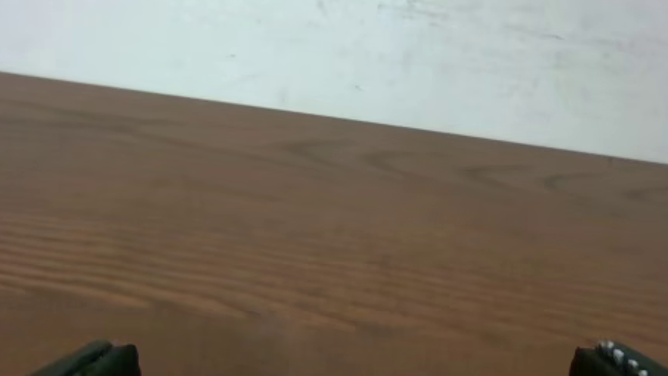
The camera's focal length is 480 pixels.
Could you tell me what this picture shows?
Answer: A close view of a brown wood-grained surface with a pale, lightly marked area beyond its edge and two dark gripper tips at the bottom corners.
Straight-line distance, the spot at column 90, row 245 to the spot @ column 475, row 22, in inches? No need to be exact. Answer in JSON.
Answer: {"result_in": 18}
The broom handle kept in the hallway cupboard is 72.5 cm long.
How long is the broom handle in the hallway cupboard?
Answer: The broom handle is 72.5 cm long.
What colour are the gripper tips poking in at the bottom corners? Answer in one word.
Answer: Black
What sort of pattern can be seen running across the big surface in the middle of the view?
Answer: Streaky wood grain
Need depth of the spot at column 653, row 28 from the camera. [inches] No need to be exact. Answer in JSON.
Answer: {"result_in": 21}
